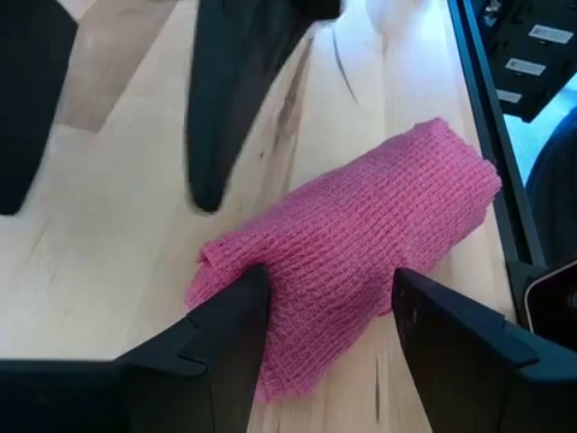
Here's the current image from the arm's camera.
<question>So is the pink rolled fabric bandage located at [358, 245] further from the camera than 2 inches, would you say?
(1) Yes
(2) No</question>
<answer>1</answer>
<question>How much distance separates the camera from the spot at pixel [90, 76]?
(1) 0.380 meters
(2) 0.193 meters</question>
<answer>2</answer>
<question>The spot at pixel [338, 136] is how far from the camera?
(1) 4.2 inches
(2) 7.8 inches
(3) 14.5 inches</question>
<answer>2</answer>
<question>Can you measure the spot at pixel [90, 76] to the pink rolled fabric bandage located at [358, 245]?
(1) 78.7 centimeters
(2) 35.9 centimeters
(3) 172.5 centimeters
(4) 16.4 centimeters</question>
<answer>4</answer>
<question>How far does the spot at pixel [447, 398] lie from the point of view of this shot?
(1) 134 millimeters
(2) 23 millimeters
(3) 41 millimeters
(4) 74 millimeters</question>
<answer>4</answer>
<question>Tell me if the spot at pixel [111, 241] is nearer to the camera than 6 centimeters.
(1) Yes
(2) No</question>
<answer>2</answer>
